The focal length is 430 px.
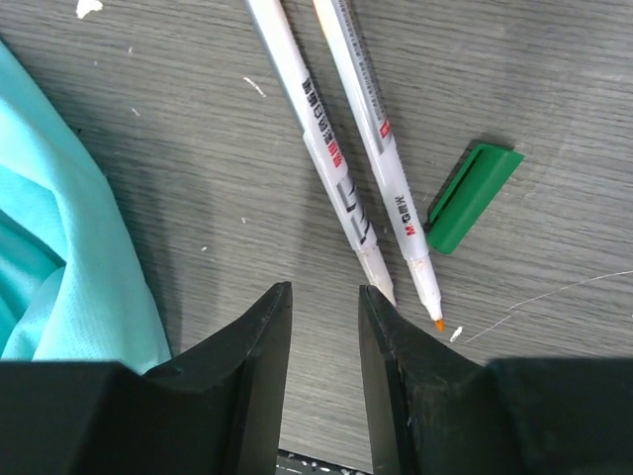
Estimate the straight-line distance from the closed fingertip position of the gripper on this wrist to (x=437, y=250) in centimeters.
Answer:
4.8

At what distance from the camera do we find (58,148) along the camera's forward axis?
0.151 meters

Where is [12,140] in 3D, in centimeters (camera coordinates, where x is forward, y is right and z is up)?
(14.5, -10.1, 3.2)

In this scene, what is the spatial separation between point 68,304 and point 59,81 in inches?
3.39

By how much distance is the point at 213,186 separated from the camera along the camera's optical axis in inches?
6.69

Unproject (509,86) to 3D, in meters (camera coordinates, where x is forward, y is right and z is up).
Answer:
(0.135, 0.062, 0.048)

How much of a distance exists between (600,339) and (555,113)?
0.091 meters

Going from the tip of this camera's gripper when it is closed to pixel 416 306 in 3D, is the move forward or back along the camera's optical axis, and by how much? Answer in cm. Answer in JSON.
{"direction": "forward", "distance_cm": 2.4}

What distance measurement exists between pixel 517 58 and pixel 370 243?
0.077 metres

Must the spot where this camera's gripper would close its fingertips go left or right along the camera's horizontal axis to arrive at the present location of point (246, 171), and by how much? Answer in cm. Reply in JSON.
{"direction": "left", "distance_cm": 2.9}

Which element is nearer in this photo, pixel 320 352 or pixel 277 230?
pixel 277 230

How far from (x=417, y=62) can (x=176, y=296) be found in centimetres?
14.0

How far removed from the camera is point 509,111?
13.7 centimetres

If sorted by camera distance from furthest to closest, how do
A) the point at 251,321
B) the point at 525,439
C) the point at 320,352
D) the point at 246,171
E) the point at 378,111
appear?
the point at 320,352 → the point at 246,171 → the point at 378,111 → the point at 251,321 → the point at 525,439

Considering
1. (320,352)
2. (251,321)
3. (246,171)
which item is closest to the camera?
(251,321)

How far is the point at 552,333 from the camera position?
0.542ft

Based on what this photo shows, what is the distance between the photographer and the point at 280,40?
135 mm

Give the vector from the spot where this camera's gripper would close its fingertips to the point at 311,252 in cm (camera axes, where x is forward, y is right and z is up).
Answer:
(2.4, -0.4, 1.4)

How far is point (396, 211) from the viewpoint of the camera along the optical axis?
0.490 ft

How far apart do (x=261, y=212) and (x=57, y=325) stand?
0.079m

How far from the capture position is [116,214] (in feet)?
0.548

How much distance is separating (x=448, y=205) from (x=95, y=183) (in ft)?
0.424

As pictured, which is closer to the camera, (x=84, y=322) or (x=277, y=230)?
(x=84, y=322)

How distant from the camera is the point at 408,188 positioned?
148 millimetres

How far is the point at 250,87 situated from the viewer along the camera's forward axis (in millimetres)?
152

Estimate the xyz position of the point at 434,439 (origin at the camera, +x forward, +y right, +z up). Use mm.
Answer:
(51, 14, -25)
